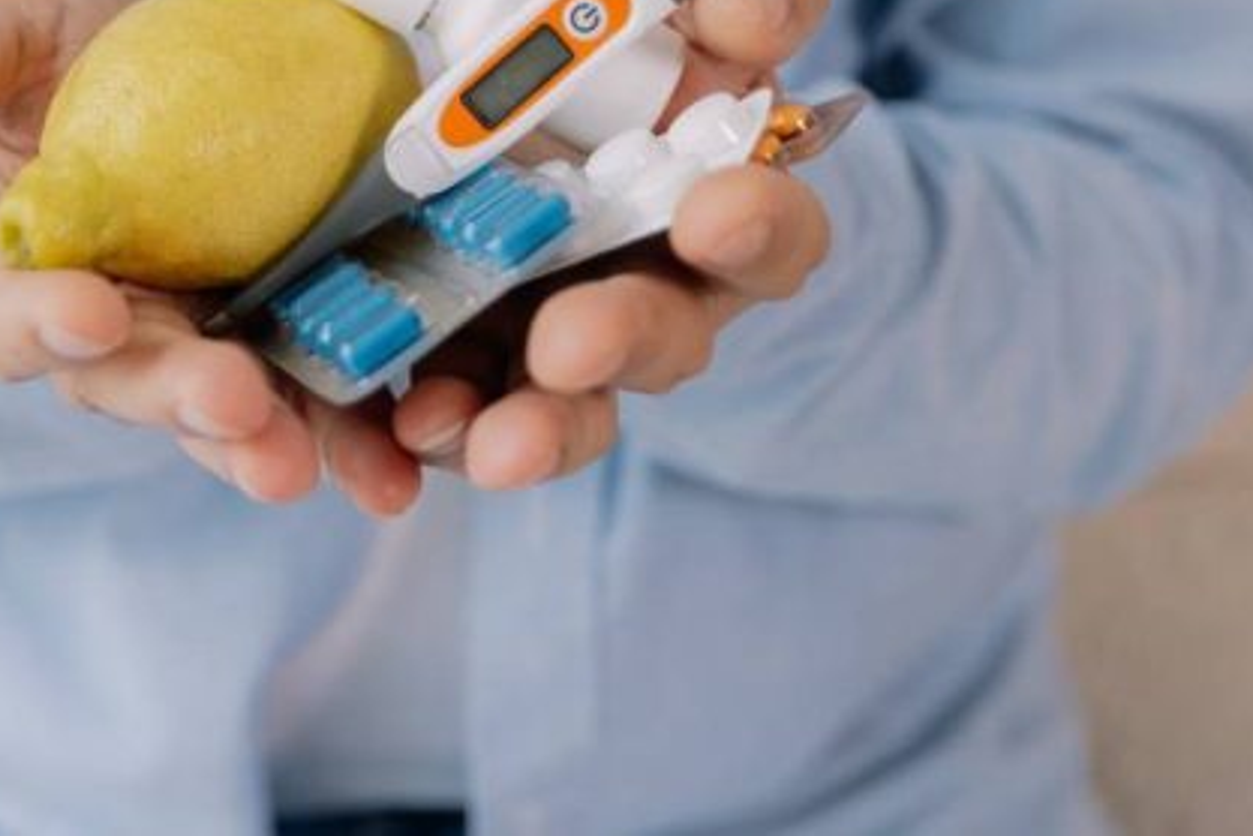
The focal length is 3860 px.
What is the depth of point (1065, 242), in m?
0.983
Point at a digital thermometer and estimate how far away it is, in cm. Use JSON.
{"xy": [509, 85], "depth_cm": 76.4}
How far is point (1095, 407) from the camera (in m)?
1.003
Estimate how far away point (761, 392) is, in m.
0.940
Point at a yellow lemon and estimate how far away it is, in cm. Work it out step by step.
Pixel: (205, 130)
Edge pixels: (4, 254), (377, 25)
Apparent size = sqrt((377 - 4)^2 + (254 - 25)^2) = 438 px
True size: about 8.8 cm
Depth = focal length * true size / apparent size = 3860 * 8.8 / 438 = 77.6 cm
